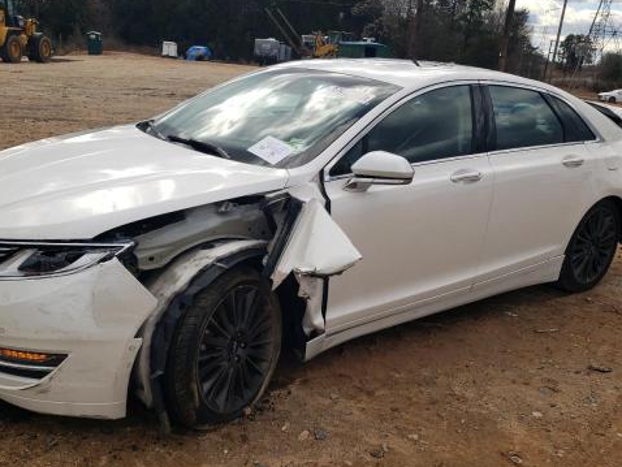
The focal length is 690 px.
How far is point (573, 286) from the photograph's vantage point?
5209mm

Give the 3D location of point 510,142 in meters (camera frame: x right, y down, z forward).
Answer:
(1.25, -0.57, 4.37)

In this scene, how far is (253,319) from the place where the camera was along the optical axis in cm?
315

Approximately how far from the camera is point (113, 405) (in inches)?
109

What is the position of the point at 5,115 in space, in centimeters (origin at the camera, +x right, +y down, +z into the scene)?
(-560, -217, 1254)

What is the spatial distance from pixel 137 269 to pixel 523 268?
2.77m

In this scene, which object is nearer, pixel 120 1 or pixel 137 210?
pixel 137 210

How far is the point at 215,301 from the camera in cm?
290

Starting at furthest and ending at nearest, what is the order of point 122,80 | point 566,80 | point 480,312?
point 566,80 > point 122,80 > point 480,312

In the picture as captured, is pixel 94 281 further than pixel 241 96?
No

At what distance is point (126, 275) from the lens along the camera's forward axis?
269 cm

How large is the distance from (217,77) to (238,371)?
2826 centimetres

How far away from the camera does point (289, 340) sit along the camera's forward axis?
347 centimetres

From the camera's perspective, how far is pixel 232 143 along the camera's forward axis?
3684 millimetres

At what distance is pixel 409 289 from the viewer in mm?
3848

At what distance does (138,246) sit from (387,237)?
1351 millimetres

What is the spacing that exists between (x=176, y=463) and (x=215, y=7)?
7265 centimetres

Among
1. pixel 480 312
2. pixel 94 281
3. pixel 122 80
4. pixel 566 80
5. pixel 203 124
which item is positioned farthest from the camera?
pixel 566 80

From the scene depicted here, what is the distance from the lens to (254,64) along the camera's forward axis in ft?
209

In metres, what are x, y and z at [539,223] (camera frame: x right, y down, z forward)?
(1.49, -0.07, 4.56)

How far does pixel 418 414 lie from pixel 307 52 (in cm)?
5730

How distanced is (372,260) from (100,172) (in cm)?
142

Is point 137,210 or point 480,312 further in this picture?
point 480,312
